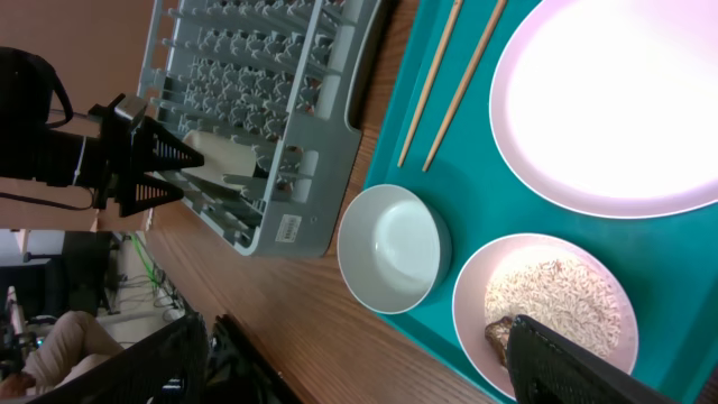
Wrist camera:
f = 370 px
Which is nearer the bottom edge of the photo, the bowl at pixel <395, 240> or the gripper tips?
The gripper tips
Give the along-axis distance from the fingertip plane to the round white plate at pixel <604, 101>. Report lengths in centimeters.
Around 20.3 centimeters
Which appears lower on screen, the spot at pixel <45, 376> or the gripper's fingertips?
The spot at pixel <45, 376>
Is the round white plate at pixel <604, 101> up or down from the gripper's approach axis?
Up
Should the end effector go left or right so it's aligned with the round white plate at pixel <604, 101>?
Right
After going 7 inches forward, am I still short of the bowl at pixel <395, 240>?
Yes
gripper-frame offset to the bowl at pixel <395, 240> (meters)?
0.040 meters to the right; 0.127 meters down; 0.261 meters forward
